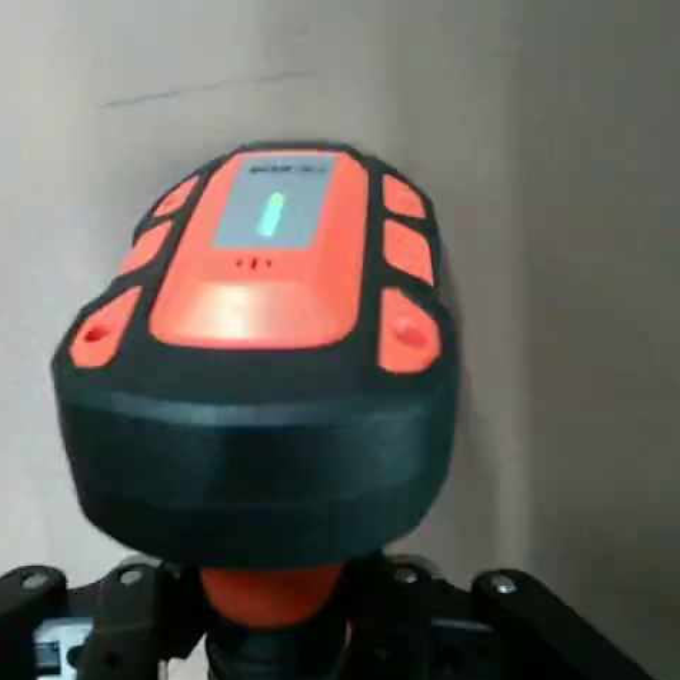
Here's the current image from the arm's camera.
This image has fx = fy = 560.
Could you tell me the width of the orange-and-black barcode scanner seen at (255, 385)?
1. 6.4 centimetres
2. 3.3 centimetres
1. 6.4 centimetres
